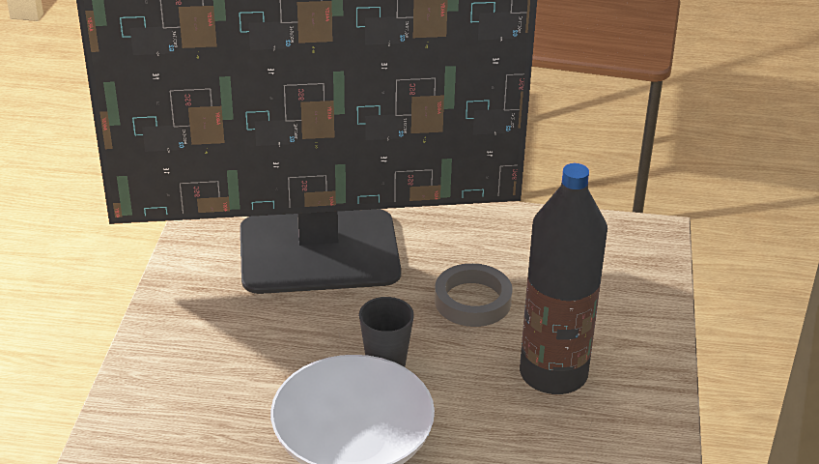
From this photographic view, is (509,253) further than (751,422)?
No

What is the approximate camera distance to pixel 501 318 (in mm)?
1820

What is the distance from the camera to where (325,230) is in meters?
1.913

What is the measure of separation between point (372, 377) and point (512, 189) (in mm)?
367

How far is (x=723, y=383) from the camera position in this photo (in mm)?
3058

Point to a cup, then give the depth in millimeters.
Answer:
[386,328], 1735 millimeters

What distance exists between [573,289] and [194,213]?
1.817 feet

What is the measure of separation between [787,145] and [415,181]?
2223mm

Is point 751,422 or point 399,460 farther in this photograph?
point 751,422

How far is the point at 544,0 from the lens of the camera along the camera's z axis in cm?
350.3

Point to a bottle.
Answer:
[563, 286]

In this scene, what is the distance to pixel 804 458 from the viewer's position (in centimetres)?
201.3

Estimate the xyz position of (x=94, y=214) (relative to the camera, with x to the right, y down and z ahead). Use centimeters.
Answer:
(-81.2, -4.6, 351.6)

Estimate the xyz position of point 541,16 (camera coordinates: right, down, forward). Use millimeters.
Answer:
(331, -540, 3434)

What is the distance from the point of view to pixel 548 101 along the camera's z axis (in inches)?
156.85

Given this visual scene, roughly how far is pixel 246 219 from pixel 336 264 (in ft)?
0.546

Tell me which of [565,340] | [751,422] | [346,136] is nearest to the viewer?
[565,340]

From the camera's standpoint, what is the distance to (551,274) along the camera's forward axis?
62.91 inches

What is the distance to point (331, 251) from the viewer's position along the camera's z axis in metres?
1.913
